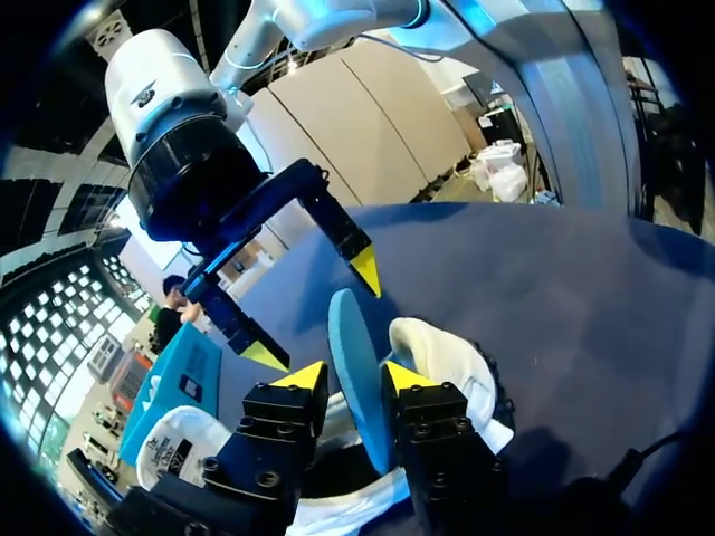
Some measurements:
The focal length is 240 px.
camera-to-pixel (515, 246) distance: 0.25 meters
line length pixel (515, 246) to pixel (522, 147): 2.44 meters
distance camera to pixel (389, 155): 2.15 meters
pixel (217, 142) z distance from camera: 0.09 meters
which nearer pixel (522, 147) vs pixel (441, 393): Pixel (441, 393)
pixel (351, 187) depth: 2.12 meters
